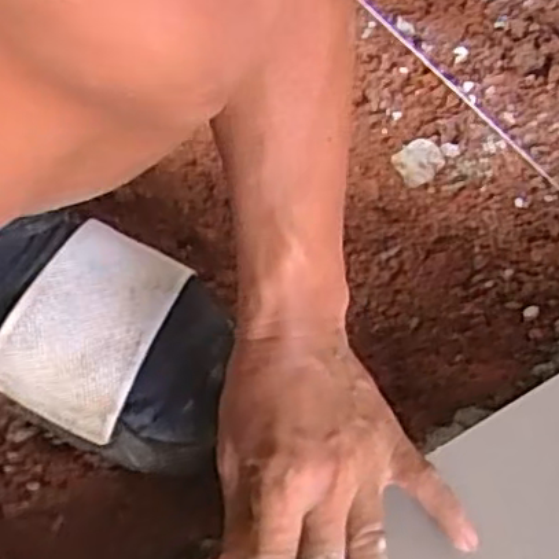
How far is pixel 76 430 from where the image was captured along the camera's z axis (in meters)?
0.471

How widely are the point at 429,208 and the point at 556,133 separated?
0.116 m

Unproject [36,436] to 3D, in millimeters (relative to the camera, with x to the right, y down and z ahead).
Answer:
(-132, 85, 490)

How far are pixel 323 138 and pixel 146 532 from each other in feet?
0.737

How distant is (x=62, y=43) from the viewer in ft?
0.642

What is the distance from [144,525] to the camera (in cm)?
45.7

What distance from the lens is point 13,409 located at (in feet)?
1.638

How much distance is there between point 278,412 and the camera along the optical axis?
14.79 inches

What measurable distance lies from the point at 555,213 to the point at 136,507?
0.317m

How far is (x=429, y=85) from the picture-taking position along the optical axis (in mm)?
612

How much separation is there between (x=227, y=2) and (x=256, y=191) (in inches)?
7.43

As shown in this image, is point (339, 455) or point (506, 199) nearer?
point (339, 455)

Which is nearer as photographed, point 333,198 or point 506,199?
point 333,198

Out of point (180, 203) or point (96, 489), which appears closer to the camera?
point (96, 489)

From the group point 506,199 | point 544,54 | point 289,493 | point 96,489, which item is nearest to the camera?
point 289,493

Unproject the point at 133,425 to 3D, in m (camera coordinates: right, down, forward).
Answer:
(-0.076, 0.076, 0.464)

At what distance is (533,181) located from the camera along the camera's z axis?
1.837 ft

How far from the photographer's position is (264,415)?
0.377 meters

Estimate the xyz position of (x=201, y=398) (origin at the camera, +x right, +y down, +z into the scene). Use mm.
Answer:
(-41, 63, 463)

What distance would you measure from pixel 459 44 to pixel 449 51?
0.041 feet

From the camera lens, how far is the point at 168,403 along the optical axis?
46.5cm

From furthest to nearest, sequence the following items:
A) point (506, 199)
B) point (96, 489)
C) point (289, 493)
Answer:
point (506, 199), point (96, 489), point (289, 493)

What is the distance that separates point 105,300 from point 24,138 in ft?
0.801
